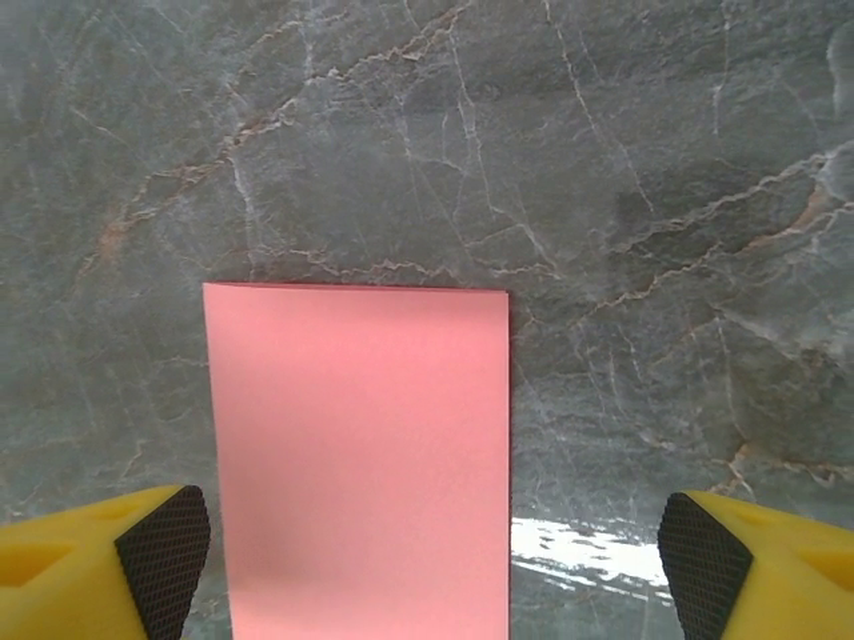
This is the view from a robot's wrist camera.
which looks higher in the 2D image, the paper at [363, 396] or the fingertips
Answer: The paper at [363, 396] is higher in the 2D image.
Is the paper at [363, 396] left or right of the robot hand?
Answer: I'm going with left.
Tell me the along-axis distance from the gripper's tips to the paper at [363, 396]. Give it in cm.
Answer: 4.9 cm in the pointing direction.
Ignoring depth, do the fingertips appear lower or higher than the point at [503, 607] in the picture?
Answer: The fingertips are higher in the picture.
